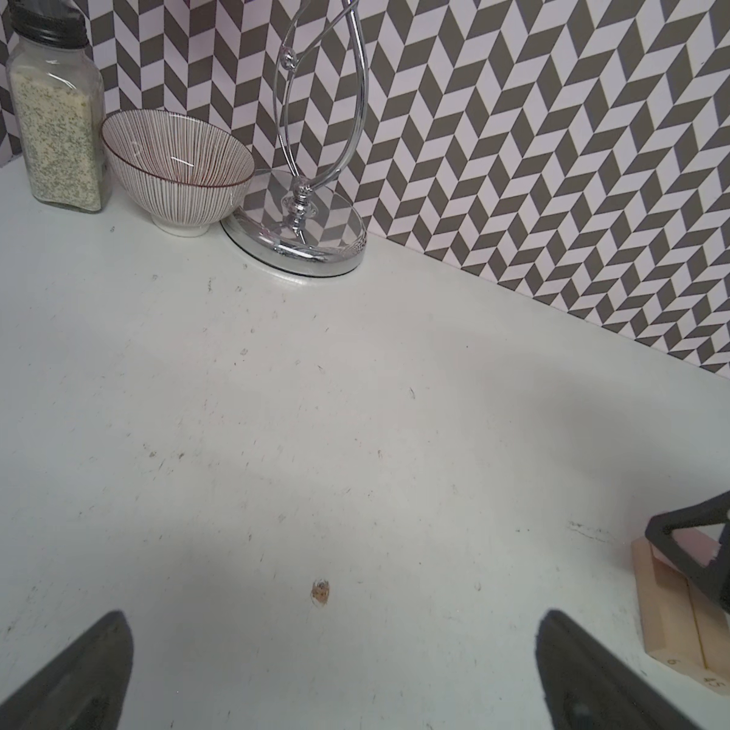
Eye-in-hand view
Can I get the width of the striped bowl, in m?
0.12

Which is further into the scene, the spice jar or the striped bowl?
striped bowl

